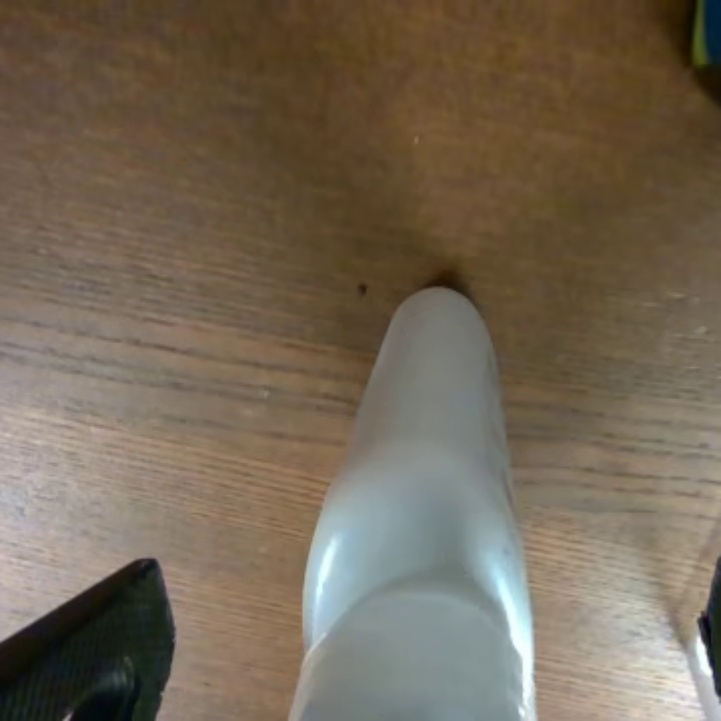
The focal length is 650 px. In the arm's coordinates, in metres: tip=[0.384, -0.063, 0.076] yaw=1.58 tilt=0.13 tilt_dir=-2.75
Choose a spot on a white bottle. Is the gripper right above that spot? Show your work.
White bottle: pixel (417, 609)
Where the gripper would land: (457, 381)
Offset right in the picture ≈ -0.002 m
Offset up in the picture ≈ 0.012 m (measured parallel to the ground, though from here the point appears below the landing spot)
Picture right, in the arm's axes = (cos(yaw), sin(yaw)) = (cos(1.58), sin(1.58)) = (-0.009, 1.000)
Picture up, in the arm's axes = (-sin(yaw), cos(yaw)) = (-1.000, -0.009)
Move = offset right × picture right + offset up × picture up = -0.002 × (-0.009, 1.000) + 0.012 × (-1.000, -0.009) = (-0.012, -0.002) m
New position = tip + move = (0.384, -0.063) + (-0.012, -0.002) = (0.372, -0.065) m
Length of the move = √((-0.012)² + (-0.002)²) = 0.012 m
Lined up (within 0.02 m)? 0.012 < 0.02, so yes
